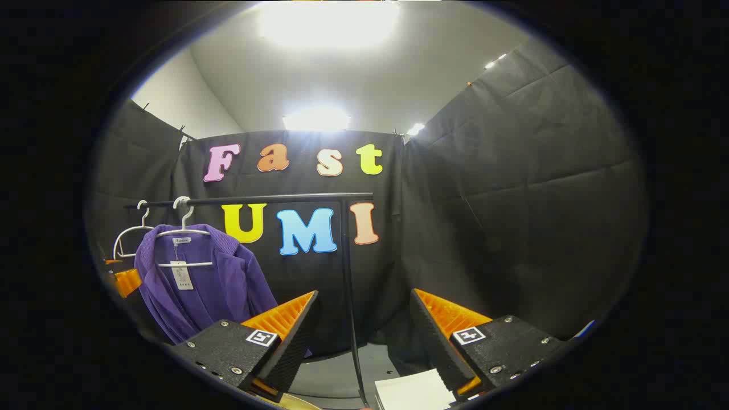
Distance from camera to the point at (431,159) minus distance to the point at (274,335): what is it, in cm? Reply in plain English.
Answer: It's 87.1 cm deeper.
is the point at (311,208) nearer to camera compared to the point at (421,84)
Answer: Yes
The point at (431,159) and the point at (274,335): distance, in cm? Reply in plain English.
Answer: Best guess: 104.4 cm.
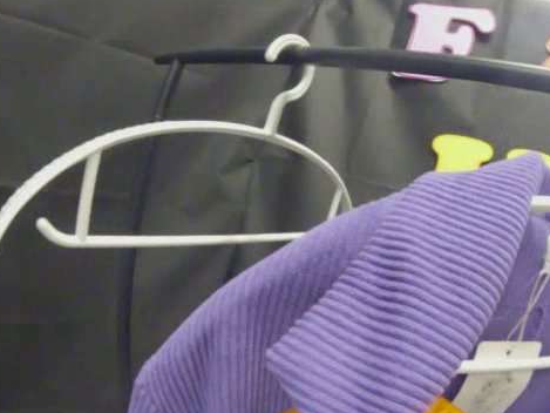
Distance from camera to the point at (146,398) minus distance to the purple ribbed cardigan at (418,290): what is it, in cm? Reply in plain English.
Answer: It's 4.4 cm deeper.
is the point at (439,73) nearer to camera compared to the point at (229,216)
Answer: Yes
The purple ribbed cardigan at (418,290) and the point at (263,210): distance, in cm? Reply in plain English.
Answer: Best guess: 111.3 cm.
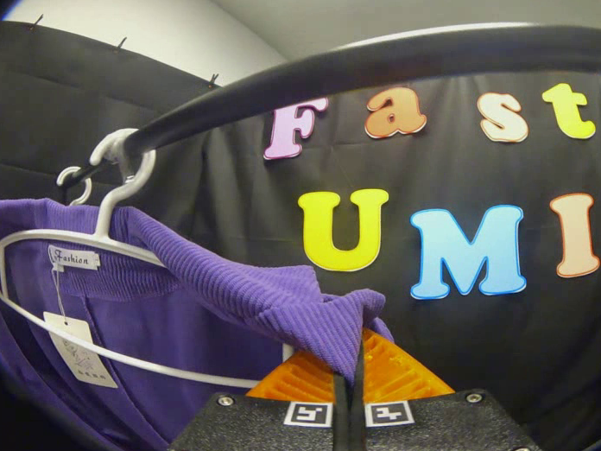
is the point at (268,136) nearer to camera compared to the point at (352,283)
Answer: No
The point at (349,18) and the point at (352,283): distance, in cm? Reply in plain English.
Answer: Best guess: 268.8 cm.
